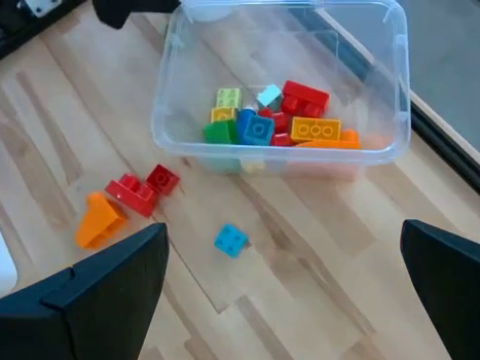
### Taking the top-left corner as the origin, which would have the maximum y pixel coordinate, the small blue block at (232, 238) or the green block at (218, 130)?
the small blue block

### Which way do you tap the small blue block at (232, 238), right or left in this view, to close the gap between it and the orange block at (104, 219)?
left

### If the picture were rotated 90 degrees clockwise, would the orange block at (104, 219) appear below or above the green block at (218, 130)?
above

